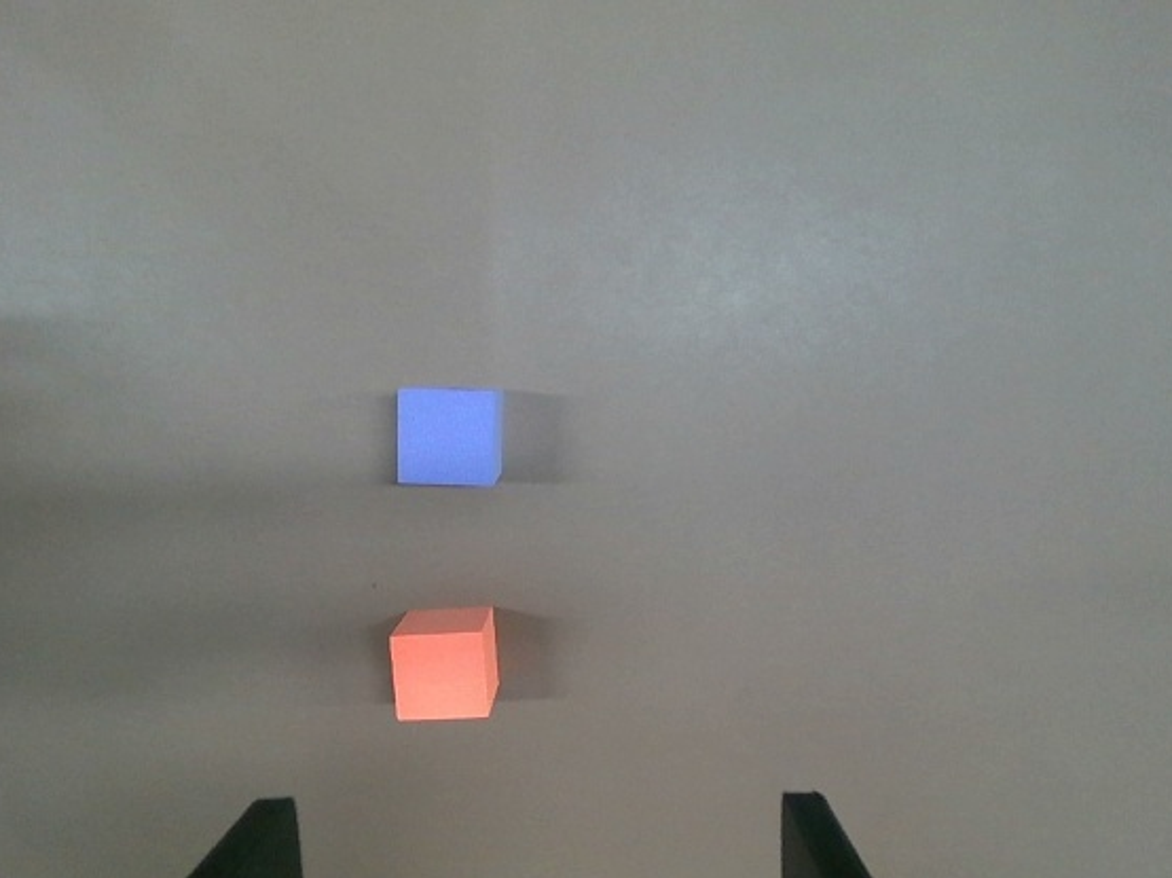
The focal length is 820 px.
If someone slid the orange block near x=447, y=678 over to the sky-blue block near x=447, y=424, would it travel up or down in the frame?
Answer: Up.
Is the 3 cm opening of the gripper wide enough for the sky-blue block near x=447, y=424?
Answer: No.
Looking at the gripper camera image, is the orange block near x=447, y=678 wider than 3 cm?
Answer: Yes.
